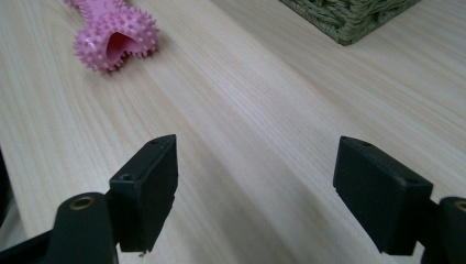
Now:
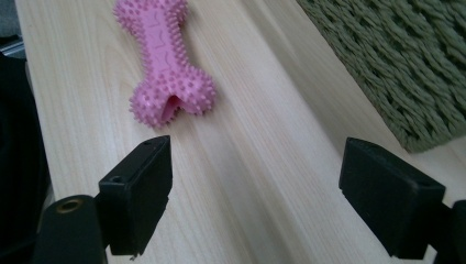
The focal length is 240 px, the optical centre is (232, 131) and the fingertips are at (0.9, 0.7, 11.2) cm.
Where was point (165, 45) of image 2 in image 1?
out of view
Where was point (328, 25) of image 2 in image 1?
out of view
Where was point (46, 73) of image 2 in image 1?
out of view
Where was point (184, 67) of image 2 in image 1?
[121, 7]
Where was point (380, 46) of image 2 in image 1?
out of view
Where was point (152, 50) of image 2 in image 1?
[91, 3]
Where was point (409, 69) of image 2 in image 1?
out of view
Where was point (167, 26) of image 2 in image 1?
out of view
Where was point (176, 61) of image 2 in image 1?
[114, 5]
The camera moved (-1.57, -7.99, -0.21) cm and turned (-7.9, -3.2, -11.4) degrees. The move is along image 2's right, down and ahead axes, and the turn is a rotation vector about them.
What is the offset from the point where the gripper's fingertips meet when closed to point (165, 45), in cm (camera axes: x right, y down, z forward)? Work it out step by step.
Match in image 1: out of view, so can't triangulate
Estimated depth ≈ 16.8 cm
Right of the camera = (x - centre x) * depth / focal length = (165 - 232) * 16.8 / 240 = -4.7 cm
Down from the camera = (y - centre y) * depth / focal length = (45 - 131) * 16.8 / 240 = -6.0 cm
From the fingertips = (right, down, depth) - fingertips = (-4.7, -6.0, 16.8) - (0.9, 0.7, 11.2) = (-5.6, -6.7, 5.6) cm
Between the fingers? no
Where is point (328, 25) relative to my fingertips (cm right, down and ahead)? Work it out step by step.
Match in image 1: out of view, so can't triangulate
Estimated depth ≈ 18.3 cm
Right of the camera = (x - centre x) * depth / focal length = (328 - 232) * 18.3 / 240 = 7.3 cm
Down from the camera = (y - centre y) * depth / focal length = (25 - 131) * 18.3 / 240 = -8.1 cm
From the fingertips = (right, down, depth) - fingertips = (7.3, -8.1, 18.3) - (0.9, 0.7, 11.2) = (6.4, -8.8, 7.1) cm
Between the fingers? no
